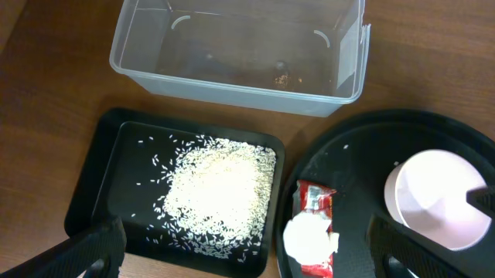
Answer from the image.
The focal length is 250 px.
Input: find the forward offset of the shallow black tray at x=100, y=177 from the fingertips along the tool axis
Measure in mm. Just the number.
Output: 238
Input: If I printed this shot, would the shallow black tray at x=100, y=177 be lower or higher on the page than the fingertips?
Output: higher
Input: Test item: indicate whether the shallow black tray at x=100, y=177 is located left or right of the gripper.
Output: left
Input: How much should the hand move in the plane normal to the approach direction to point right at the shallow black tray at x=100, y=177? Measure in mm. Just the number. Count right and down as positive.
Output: (-220, 144)
